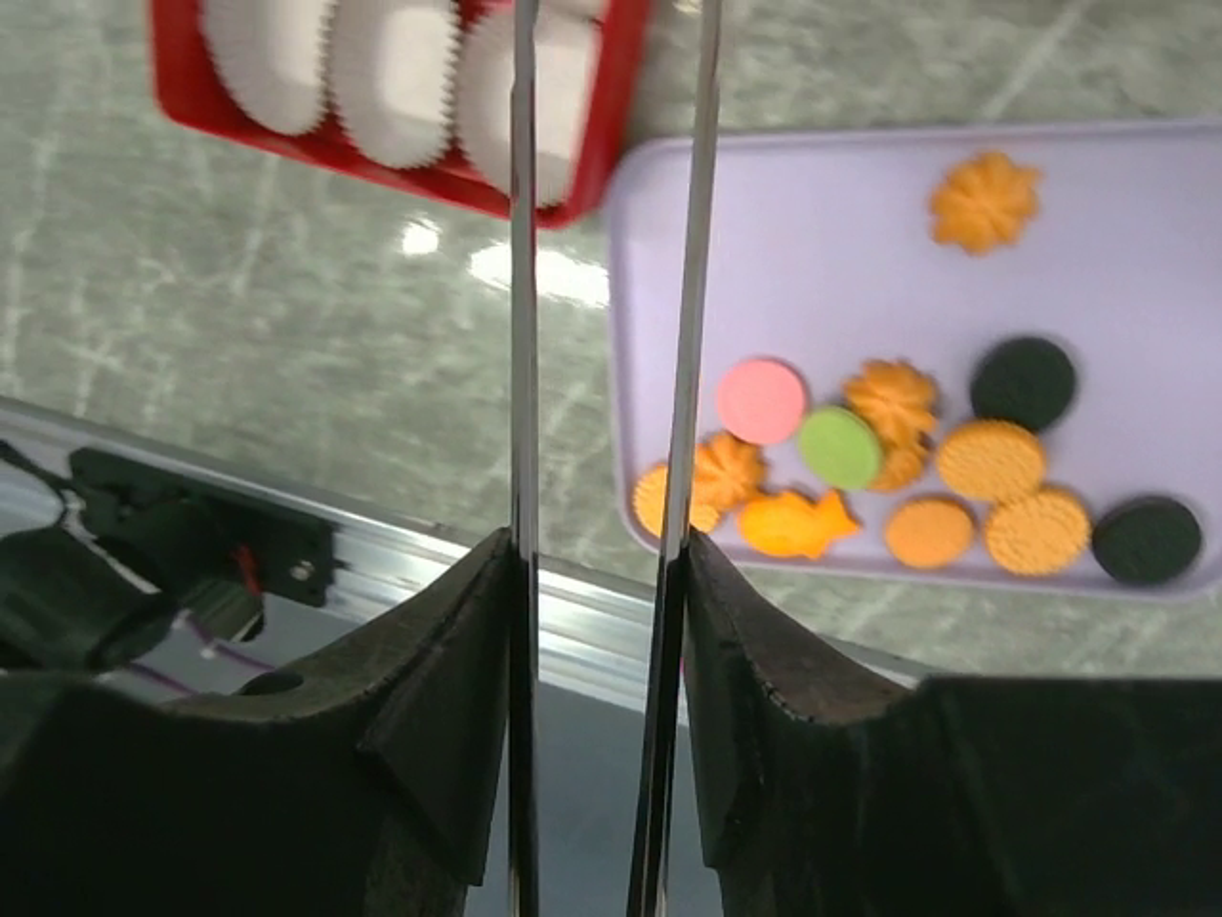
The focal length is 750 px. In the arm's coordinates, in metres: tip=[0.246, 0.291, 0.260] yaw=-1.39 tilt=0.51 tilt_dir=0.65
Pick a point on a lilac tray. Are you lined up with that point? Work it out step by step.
Lilac tray: pixel (829, 277)
Spot straight below the gripper: (743, 293)
Error right in the picture ≈ 0.040 m
Error up in the picture ≈ 0.009 m
Picture right, in the arm's axes = (cos(yaw), sin(yaw)) = (cos(-1.39), sin(-1.39)) = (0.180, -0.984)
Picture up, in the arm's axes = (-sin(yaw), cos(yaw)) = (0.984, 0.180)
Move = error right × picture right + error up × picture up = 0.040 × (0.180, -0.984) + 0.009 × (0.984, 0.180) = (0.016, -0.038) m
Goal = tip + move = (0.246, 0.291) + (0.016, -0.038) = (0.262, 0.253) m
Distance to move = √(0.016² + (-0.038)²) = 0.041 m
Lined up (within 0.02 m)? 0.041 ≥ 0.02, so no
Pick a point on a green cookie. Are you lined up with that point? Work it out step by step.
Green cookie: pixel (837, 444)
Spot straight below the gripper: (743, 293)
Error right in the picture ≈ 0.052 m
Error up in the picture ≈ -0.067 m
Picture right, in the arm's axes = (cos(yaw), sin(yaw)) = (cos(-1.39), sin(-1.39)) = (0.180, -0.984)
Picture up, in the arm's axes = (-sin(yaw), cos(yaw)) = (0.984, 0.180)
Move = error right × picture right + error up × picture up = 0.052 × (0.180, -0.984) + (-0.067) × (0.984, 0.180) = (-0.057, -0.063) m
Goal = tip + move = (0.246, 0.291) + (-0.057, -0.063) = (0.189, 0.228) m
Distance to move = √((-0.057)² + (-0.063)²) = 0.085 m
Lined up (within 0.02 m)? 0.085 ≥ 0.02, so no
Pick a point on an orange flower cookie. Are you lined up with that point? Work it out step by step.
Orange flower cookie: pixel (986, 201)
Spot straight below the gripper: (743, 293)
Error right in the picture ≈ 0.102 m
Error up in the picture ≈ 0.045 m
Picture right, in the arm's axes = (cos(yaw), sin(yaw)) = (cos(-1.39), sin(-1.39)) = (0.180, -0.984)
Picture up, in the arm's axes = (-sin(yaw), cos(yaw)) = (0.984, 0.180)
Move = error right × picture right + error up × picture up = 0.102 × (0.180, -0.984) + 0.045 × (0.984, 0.180) = (0.063, -0.092) m
Goal = tip + move = (0.246, 0.291) + (0.063, -0.092) = (0.309, 0.199) m
Distance to move = √(0.063² + (-0.092)²) = 0.112 m
Lined up (within 0.02 m)? 0.112 ≥ 0.02, so no
